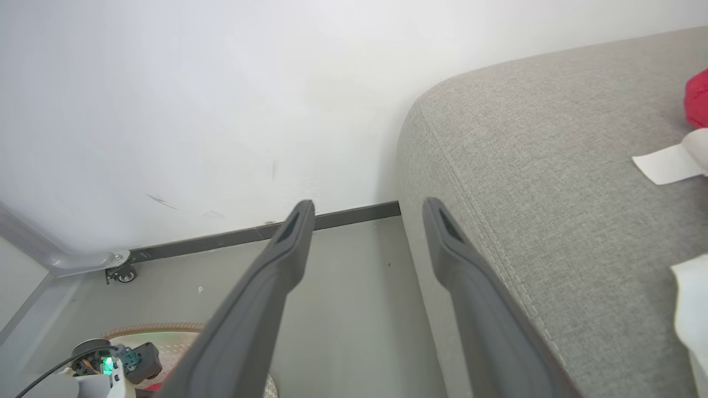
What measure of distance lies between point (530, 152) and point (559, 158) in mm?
19

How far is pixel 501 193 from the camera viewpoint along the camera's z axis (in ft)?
0.606

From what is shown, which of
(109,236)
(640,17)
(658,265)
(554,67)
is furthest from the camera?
(109,236)

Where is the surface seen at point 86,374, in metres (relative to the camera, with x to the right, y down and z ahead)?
(-0.277, 0.185, 0.259)

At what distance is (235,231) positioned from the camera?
602mm

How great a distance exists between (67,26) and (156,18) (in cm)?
12.0

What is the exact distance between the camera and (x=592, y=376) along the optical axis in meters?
0.111

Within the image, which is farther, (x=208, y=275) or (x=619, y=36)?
(x=208, y=275)

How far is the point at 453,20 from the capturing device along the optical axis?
350 mm

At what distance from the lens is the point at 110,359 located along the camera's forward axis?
0.866 feet

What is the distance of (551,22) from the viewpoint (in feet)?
1.165

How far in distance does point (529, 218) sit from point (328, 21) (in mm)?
329

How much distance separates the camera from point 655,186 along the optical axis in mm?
143

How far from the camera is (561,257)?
0.143 metres

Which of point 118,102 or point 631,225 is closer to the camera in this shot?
point 631,225

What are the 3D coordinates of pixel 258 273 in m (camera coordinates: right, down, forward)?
(-0.026, 0.021, 0.072)

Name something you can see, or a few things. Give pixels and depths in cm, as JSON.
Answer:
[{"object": "small castor", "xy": [125, 274], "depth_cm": 59.3}, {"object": "seat", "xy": [553, 166], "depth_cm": 17.8}, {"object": "white wall", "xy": [220, 110], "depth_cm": 41.5}]

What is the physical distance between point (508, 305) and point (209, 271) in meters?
0.649
